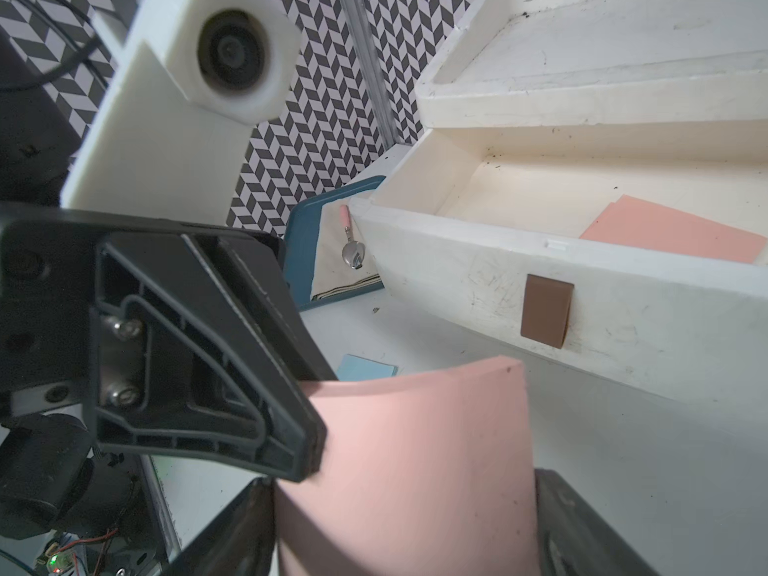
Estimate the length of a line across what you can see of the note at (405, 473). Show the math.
Physical size: about 6.2 cm
Opposite edges: (278, 482), (532, 466)
Size in pixels = sqrt((532 - 278)^2 + (482 - 466)^2) = 255 px
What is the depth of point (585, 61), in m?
0.206
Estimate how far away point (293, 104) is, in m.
0.647
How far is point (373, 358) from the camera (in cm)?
41.0
